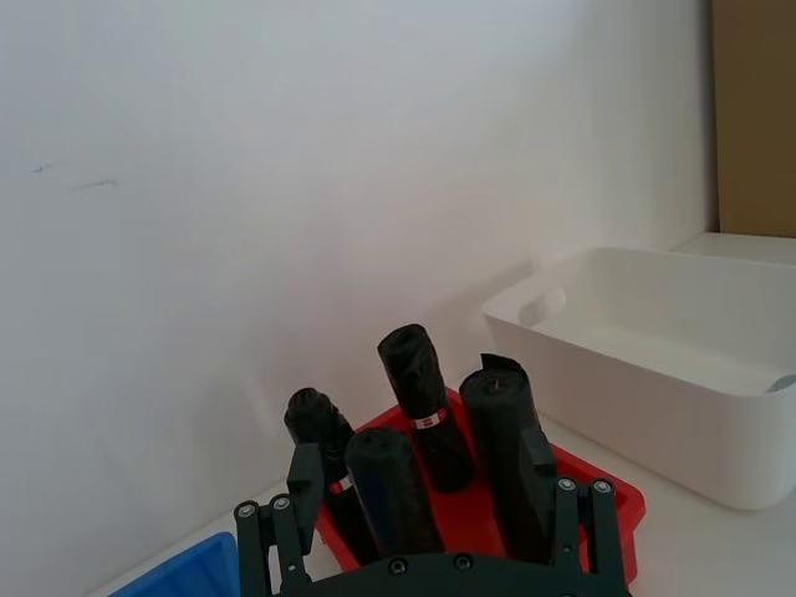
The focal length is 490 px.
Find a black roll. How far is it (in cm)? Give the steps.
Pixel: (407, 353)
Edges: (406, 417), (448, 401)
Span in the image = sqrt((448 - 406)^2 + (417 - 401)^2) = 45 px
Real span ≈ 3.9 cm
Distance from the camera = focal length * real span / span in the image = 490 * 3.9 / 45 = 42.5 cm
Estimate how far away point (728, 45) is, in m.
0.72
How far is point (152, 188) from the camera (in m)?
0.43
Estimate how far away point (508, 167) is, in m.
0.62
